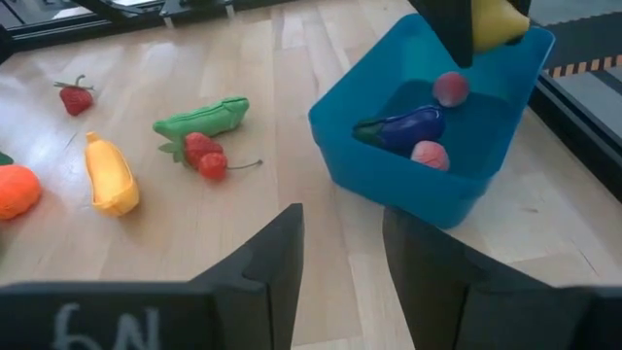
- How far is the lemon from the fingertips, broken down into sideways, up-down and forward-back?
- 127 mm to the right; 79 mm up; 159 mm forward
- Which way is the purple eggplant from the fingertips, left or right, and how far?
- 70 mm to the right
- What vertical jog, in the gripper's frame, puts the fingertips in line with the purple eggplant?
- 1 mm up
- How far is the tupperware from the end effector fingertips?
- 111 mm
